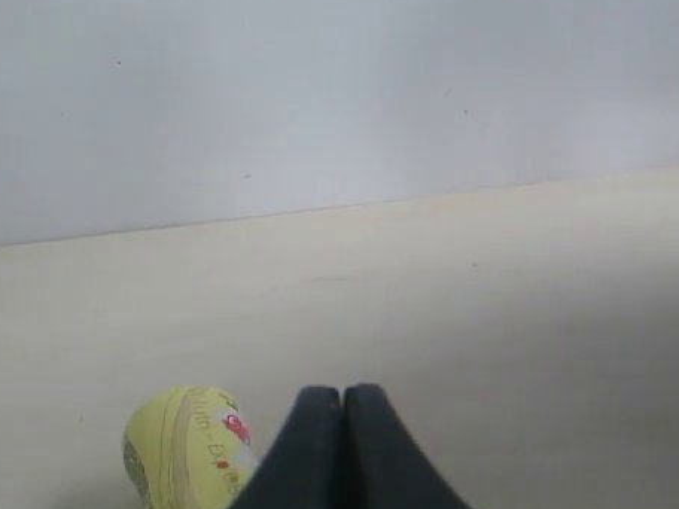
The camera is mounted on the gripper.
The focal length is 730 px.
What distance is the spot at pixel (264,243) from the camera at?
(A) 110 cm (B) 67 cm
B

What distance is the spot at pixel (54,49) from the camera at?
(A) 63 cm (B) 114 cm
A

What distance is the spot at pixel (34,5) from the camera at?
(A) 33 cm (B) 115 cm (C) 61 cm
C

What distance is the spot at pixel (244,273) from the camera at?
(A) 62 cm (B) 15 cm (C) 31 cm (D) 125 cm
A

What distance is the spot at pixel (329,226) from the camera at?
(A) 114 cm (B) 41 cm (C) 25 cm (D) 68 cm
D

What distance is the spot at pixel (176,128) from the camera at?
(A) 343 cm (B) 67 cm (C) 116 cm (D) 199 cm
B

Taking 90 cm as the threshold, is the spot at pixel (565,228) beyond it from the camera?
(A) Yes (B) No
B

